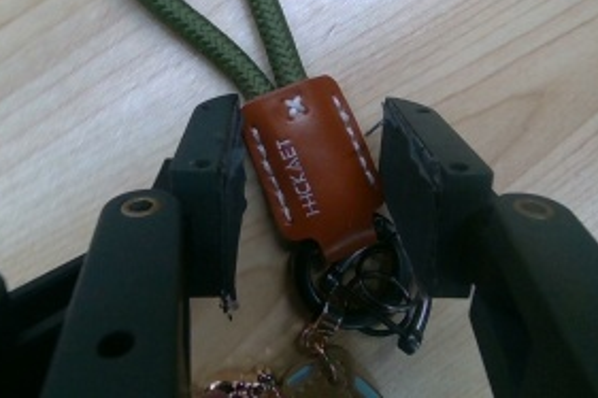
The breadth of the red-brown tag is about 0.023 metres.
